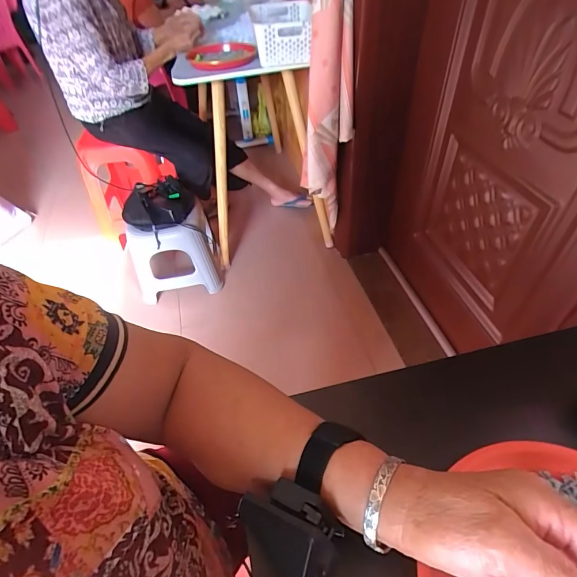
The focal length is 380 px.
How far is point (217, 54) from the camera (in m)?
1.157
